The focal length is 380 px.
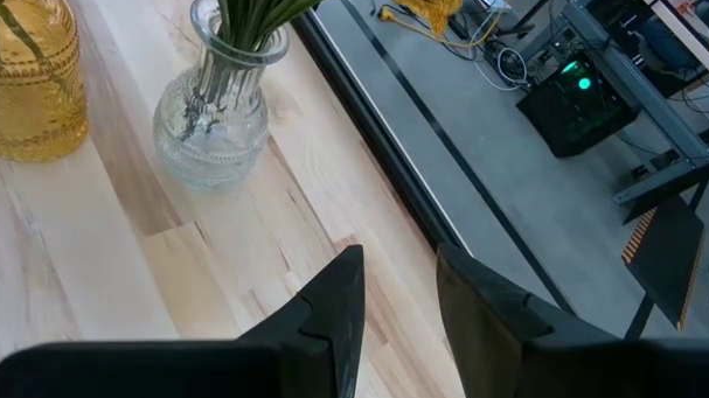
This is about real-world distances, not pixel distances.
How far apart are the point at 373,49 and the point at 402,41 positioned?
0.955 ft

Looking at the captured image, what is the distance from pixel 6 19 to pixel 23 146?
3.01 inches

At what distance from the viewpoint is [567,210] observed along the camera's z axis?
2145mm

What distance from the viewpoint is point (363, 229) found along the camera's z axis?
343mm

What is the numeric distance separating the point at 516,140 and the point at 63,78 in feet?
7.827

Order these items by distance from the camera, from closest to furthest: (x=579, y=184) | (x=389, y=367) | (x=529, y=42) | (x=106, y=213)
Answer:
(x=106, y=213) → (x=389, y=367) → (x=579, y=184) → (x=529, y=42)

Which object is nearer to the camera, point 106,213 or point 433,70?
point 106,213

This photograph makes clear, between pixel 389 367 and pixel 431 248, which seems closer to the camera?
pixel 389 367

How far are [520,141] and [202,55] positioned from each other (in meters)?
2.371

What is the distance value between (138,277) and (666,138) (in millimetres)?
2834

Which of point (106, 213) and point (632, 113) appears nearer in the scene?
point (106, 213)

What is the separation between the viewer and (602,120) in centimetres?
216.4

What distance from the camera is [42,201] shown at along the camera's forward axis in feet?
0.783

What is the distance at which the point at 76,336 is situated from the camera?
0.703 ft

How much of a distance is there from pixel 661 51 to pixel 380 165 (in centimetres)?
272.7

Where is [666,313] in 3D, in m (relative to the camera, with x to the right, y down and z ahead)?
(1.799, 0.660, 2.102)

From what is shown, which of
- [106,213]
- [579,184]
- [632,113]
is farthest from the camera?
[579,184]

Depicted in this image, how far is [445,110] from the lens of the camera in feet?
6.924

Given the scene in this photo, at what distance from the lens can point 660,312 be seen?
208.5 centimetres

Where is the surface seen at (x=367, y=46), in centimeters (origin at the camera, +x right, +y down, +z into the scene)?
(7.3, -85.6, 210.3)

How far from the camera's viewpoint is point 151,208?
266mm

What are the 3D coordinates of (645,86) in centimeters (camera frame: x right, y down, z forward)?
(167.9, -64.8, 210.7)

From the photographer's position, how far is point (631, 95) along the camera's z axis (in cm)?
210.7
